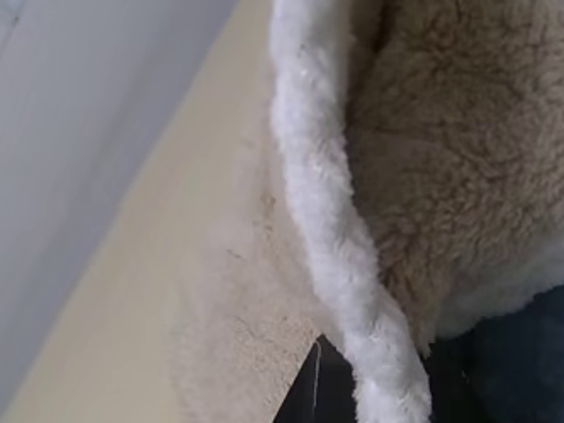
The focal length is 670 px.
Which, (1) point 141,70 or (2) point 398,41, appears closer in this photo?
(2) point 398,41

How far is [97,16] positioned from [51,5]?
5.7cm

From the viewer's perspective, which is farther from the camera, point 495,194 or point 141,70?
point 141,70

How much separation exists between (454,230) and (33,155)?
0.932m

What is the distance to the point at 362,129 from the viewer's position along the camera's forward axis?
111mm

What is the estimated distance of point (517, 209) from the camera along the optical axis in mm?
105

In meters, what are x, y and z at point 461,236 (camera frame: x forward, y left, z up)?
(0.104, -0.028, -0.004)

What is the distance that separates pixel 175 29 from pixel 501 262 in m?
0.895

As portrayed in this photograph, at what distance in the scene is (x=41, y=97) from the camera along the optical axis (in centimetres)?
93.1

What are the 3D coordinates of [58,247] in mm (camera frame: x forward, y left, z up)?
(1011, 334, -55)

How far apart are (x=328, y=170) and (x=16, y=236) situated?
0.985m

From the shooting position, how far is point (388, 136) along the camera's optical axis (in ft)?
0.360

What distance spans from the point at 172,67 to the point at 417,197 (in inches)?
35.42

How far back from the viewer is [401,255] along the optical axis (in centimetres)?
10.1

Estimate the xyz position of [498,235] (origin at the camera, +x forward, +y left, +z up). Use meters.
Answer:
(0.105, -0.034, -0.004)

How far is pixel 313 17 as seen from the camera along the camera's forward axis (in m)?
0.093

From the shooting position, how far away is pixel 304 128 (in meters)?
0.089

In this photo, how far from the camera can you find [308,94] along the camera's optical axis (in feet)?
0.296

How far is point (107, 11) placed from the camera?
0.916 metres
